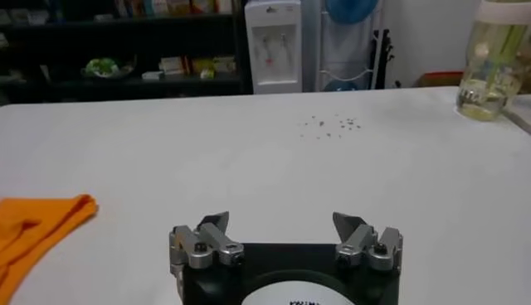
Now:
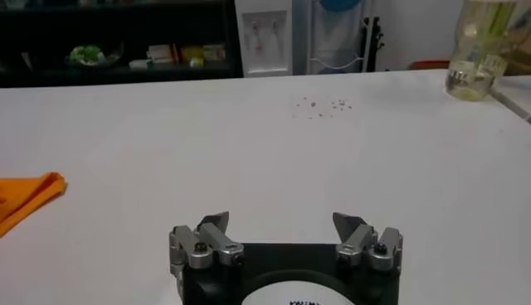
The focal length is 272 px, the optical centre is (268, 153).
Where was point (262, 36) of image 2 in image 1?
[272, 48]
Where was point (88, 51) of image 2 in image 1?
[103, 64]
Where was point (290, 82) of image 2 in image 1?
[299, 99]
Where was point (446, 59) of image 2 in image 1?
[458, 70]
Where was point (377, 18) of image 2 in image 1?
[387, 30]
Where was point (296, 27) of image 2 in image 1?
[305, 40]
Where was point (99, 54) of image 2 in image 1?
[114, 66]
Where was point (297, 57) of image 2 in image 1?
[306, 69]
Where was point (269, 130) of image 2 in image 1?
[277, 150]
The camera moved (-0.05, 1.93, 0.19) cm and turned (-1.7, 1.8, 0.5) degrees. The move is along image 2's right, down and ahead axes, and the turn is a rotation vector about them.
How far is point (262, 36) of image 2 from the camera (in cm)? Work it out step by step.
Same point in image 1: (272, 48)
Lens distortion: small
Corrected for the turn = (272, 48) rotated by (1.7, -1.8, -0.5) degrees = (262, 39)
Shift in y = 39 - 36 = 3 px, too small to triangulate
Depth ≈ 152.3 cm
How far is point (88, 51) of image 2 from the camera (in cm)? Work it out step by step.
Same point in image 1: (103, 64)
Lens distortion: small
Corrected for the turn = (103, 64) rotated by (1.7, -1.8, -0.5) degrees = (88, 55)
Shift in y = 55 - 51 = 4 px, too small to triangulate
Depth ≈ 174.0 cm
